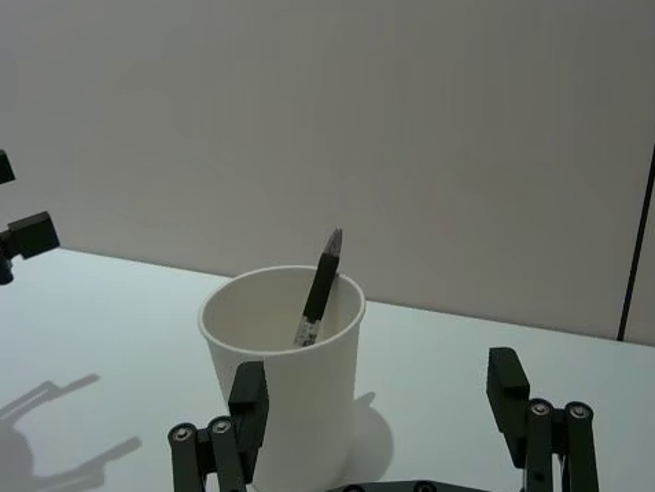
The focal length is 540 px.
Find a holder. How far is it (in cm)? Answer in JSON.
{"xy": [306, 406], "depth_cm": 27.7}
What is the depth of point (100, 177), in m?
0.56
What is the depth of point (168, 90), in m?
0.50
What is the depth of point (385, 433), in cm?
35.7
